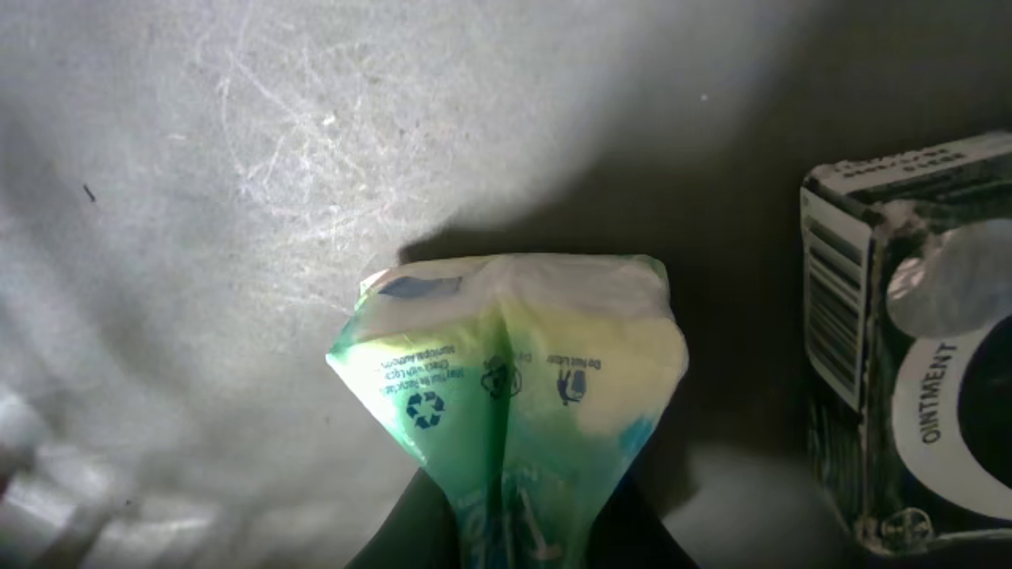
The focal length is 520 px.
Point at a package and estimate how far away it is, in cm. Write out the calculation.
Position in the image: (508, 354)
Endpoints: (370, 410), (661, 410)
Span in pixels = 661 - 370 = 291 px
Real span ≈ 3.7 cm
Depth = focal length × real span / span in pixels = 520 × 3.7 / 291 = 6.6 cm
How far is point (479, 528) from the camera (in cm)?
6.9
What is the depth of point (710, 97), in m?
0.076
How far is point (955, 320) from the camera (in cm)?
6.6
